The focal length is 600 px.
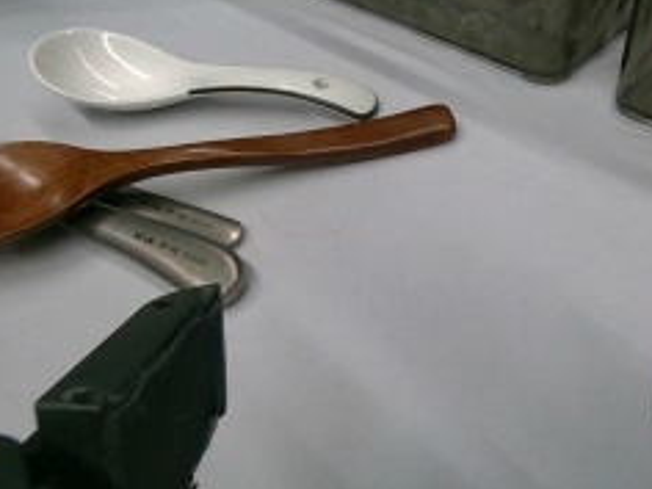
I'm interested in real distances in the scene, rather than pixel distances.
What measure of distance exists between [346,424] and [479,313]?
45 millimetres

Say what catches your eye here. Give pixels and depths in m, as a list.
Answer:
- white spoon (172,73): 0.241 m
- wooden spoon (117,172): 0.191 m

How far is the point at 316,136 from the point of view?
7.96 inches

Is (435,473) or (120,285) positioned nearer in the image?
(435,473)

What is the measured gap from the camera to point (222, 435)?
0.14 metres

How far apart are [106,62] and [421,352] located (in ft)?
0.59

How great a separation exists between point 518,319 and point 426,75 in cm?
11.7

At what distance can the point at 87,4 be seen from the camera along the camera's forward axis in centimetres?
32.5

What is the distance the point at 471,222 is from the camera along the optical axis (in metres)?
0.18

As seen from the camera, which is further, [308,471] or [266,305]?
[266,305]

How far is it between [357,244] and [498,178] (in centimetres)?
5.1

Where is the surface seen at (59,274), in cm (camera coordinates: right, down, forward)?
(-8.1, 1.0, 19.1)

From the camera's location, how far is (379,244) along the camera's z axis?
0.580 feet

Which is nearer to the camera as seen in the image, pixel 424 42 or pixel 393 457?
pixel 393 457

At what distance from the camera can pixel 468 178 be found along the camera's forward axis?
0.623ft

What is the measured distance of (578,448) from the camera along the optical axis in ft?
0.41

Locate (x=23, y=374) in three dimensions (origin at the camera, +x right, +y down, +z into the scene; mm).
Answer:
(-81, 35, 167)

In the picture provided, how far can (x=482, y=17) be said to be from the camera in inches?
8.71
